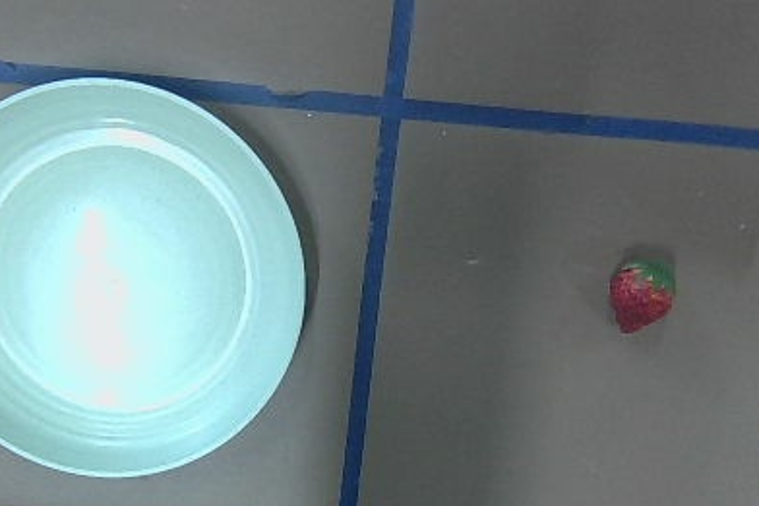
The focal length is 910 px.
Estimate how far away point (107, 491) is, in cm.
50.1
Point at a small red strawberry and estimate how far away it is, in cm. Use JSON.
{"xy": [643, 285], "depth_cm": 45.1}
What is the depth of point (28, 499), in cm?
50.1
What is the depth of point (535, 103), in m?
0.45
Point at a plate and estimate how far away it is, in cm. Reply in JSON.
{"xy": [105, 266], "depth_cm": 46.1}
